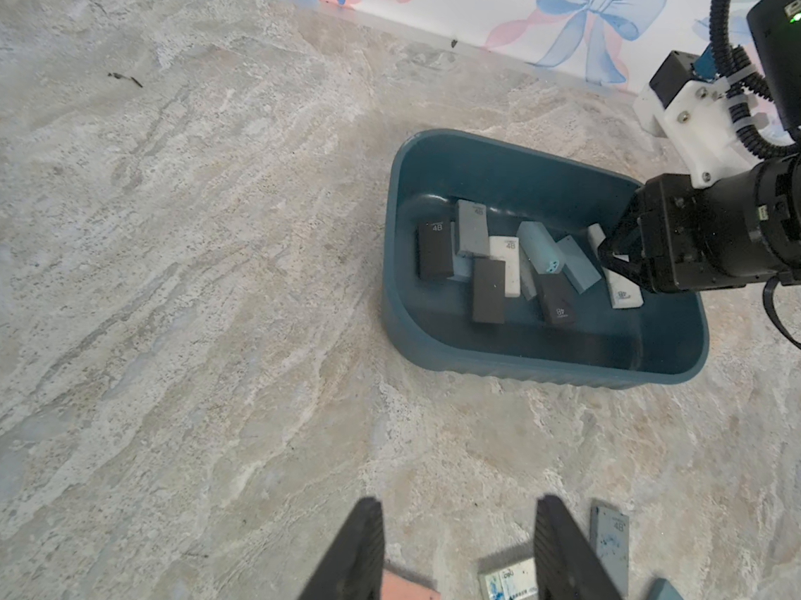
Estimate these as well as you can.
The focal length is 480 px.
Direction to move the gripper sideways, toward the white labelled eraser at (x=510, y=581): right.
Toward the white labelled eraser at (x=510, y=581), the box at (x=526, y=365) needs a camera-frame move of 1 centimeter to the left, 12 centimeters down and 0 centimeters back.
